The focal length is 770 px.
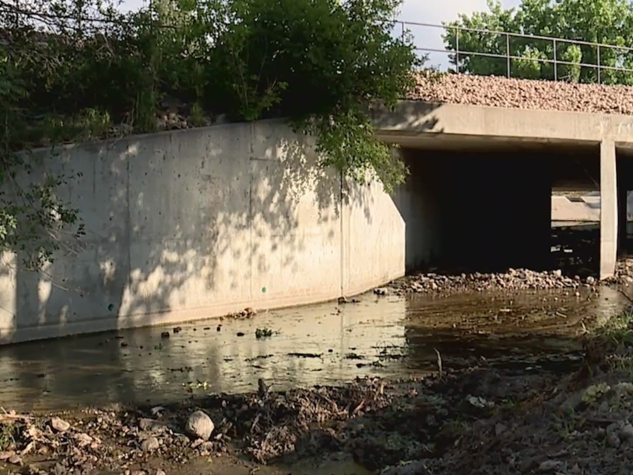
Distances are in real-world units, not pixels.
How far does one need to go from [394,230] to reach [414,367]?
748cm

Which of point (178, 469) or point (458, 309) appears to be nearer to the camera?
point (178, 469)

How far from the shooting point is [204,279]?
35.6 feet

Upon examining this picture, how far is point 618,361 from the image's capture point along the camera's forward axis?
5.23m

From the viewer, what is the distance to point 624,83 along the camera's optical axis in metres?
31.7

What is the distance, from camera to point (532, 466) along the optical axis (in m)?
3.71

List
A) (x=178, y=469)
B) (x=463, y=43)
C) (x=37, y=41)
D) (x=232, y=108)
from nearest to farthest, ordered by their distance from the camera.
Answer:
(x=178, y=469) → (x=37, y=41) → (x=232, y=108) → (x=463, y=43)

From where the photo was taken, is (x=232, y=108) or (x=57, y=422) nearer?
(x=57, y=422)

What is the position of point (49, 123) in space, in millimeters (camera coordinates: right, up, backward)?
(-3209, 1373, -9317)

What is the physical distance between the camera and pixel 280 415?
19.2ft

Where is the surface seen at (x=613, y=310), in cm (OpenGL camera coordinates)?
(454, -111, -1179)

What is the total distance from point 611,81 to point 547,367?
28.0 meters

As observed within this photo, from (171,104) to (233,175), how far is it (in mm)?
1465

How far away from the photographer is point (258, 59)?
462 inches

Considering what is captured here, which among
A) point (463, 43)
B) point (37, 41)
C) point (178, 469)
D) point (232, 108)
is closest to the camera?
point (178, 469)

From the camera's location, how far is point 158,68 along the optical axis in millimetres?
10866

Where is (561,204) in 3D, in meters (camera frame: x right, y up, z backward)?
(14.29, 1.94, -44.94)

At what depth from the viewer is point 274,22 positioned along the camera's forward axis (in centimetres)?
1161

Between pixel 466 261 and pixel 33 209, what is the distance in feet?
40.1

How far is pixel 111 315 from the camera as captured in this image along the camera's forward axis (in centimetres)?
997

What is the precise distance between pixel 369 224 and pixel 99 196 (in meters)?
5.54

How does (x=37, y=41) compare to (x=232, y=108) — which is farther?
(x=232, y=108)

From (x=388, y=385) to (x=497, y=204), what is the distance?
586 inches
